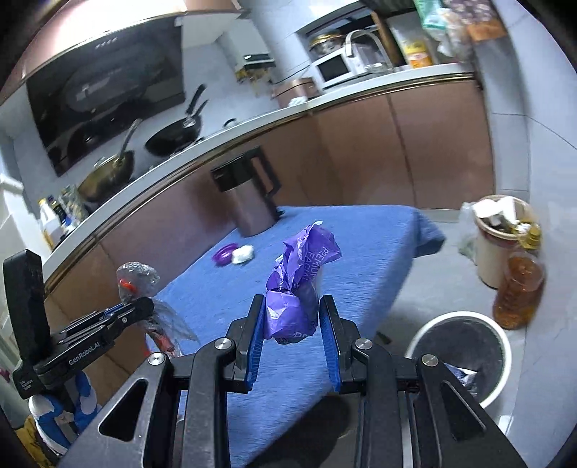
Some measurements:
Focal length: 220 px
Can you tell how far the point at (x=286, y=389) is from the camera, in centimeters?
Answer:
23.3 cm
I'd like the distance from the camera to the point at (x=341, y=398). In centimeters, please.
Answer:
55.2 cm
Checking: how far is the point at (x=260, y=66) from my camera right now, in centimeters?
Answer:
129.6 cm
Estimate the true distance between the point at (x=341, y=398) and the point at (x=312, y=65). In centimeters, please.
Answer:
200.7 cm
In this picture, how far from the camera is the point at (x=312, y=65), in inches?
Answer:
51.1 in
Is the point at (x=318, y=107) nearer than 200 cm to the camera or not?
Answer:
yep
